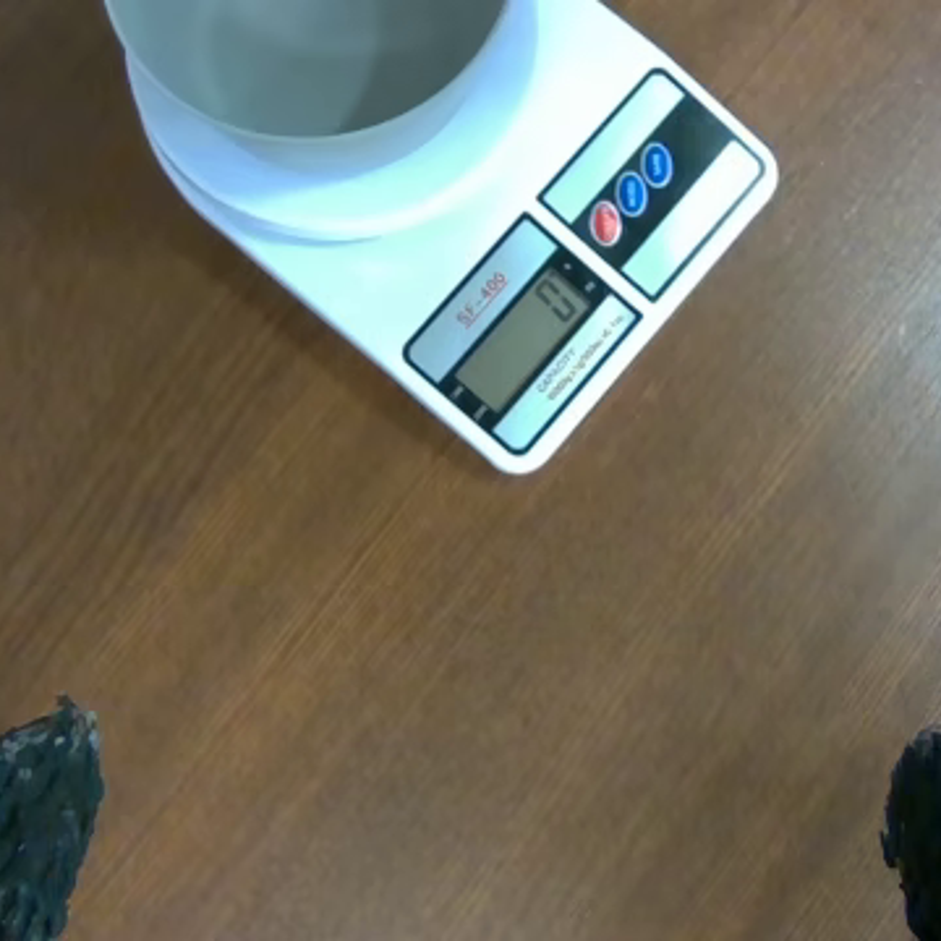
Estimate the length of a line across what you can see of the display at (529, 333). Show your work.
Actual span ≈ 5.2 cm
Edge pixels: (475, 396), (571, 285)
Span in the image = √((571 − 475)² + (396 − 285)²) = 147 px
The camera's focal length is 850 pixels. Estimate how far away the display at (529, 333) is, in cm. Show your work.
Distance from the camera = focal length × actual span ÷ span in the image = 850 × 5.2 ÷ 147 = 30.1 cm
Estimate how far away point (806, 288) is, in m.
0.319
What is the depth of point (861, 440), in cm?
31.2
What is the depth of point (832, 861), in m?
0.294
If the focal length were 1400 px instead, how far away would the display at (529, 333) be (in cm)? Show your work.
Distance from the camera = focal length × actual span ÷ span in the image = 1400 × 5.2 ÷ 147 = 49.5 cm
